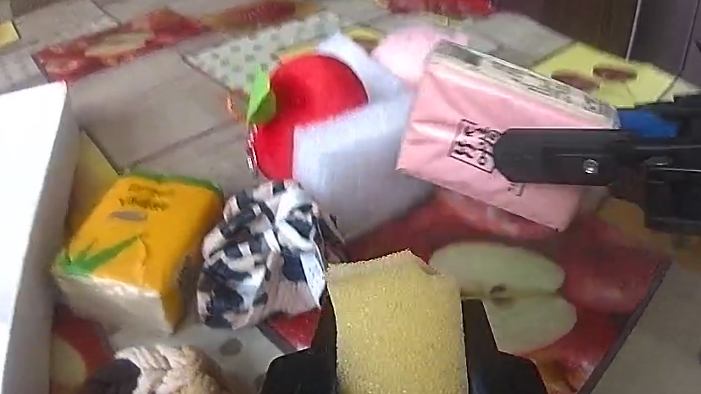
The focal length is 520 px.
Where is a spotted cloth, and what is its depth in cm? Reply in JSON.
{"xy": [271, 246], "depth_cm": 18.6}
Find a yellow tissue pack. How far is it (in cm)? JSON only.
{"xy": [125, 270], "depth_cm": 17.3}
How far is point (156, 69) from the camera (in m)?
0.378
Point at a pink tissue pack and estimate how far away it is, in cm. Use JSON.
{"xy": [470, 97], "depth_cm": 17.8}
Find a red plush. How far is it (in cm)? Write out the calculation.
Location: (314, 86)
Edges: (252, 153), (343, 62)
Span in pixels = sqrt((343 - 252)**2 + (153 - 62)**2) = 129 px
True span ~ 6.1 cm
Distance = focal length * true span / span in pixels = 520 * 6.1 / 129 = 24.6 cm
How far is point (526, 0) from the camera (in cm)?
74.2
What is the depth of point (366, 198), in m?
0.224
